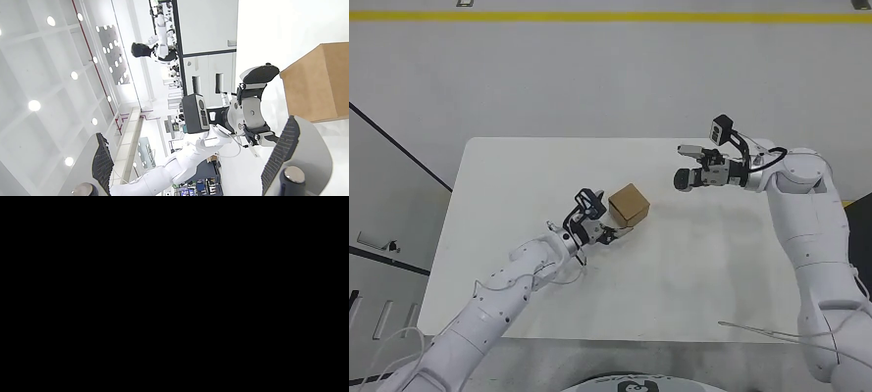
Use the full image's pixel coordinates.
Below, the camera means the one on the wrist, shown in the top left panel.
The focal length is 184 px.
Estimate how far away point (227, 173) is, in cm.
364.2
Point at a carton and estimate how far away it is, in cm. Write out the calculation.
Position in the image: (340, 82)
Endpoints: (330, 43), (343, 119)
Apparent size = √((343 − 330)² + (119 − 43)²) = 77 px
Real size ≈ 8.5 cm
Depth = focal length × real size / apparent size = 184 × 8.5 / 77 = 20.3 cm
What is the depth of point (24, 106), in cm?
345.2
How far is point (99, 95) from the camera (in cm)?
572.2
